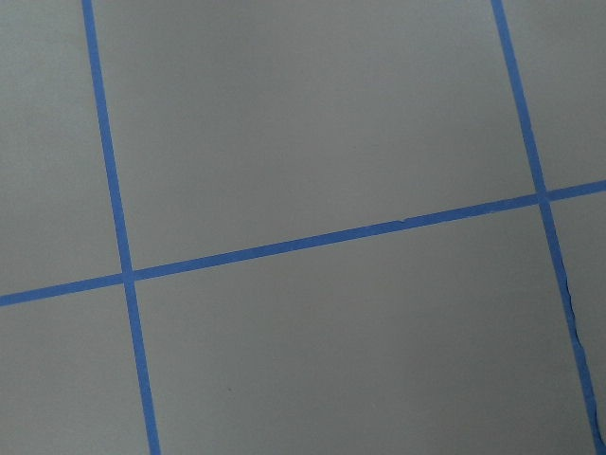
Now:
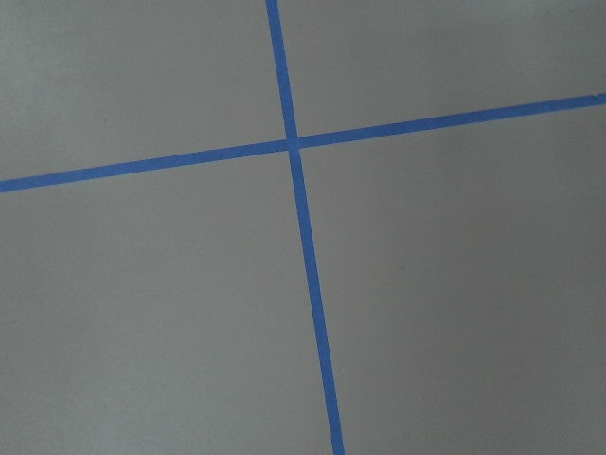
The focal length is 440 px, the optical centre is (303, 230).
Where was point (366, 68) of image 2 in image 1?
[194, 206]
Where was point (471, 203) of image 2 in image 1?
[292, 324]
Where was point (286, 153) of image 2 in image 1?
[121, 285]
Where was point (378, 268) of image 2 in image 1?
[209, 389]
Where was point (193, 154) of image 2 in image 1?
[42, 289]
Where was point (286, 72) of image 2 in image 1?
[123, 212]
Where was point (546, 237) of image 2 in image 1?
[364, 354]
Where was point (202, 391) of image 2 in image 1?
out of view
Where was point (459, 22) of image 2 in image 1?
[275, 161]
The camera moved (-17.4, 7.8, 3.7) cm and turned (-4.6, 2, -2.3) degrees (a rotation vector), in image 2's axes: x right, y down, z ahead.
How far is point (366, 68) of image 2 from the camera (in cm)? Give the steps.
Same point in image 1: (194, 206)
Lens distortion: small
Corrected for the turn = (194, 206) rotated by (4.6, -2, 2.3) degrees = (178, 165)
Disparity in x = 178 − 366 = -188 px
Pixels from centre = 178 − 303 = -125 px
Depth = (focal length × move right − pixels from centre × move ahead) / disparity = (440 × (-17.4) − (-125) × 3.7) / (-188) = (-7656 − (-462.5)) / (-188) = -7193.5 / (-188) = 38.3 cm
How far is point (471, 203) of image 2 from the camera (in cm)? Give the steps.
Same point in image 1: (292, 324)
Lens distortion: small
Corrected for the turn = (292, 324) rotated by (4.6, -2, 2.3) degrees = (274, 287)
Disparity in x = 274 − 471 = -197 px
Pixels from centre = 274 − 303 = -29 px
Depth = (focal length × move right − pixels from centre × move ahead) / disparity = (440 × (-17.4) − (-29) × 3.7) / (-197) = (-7656 − (-107.3)) / (-197) = -7548.7 / (-197) = 38.3 cm
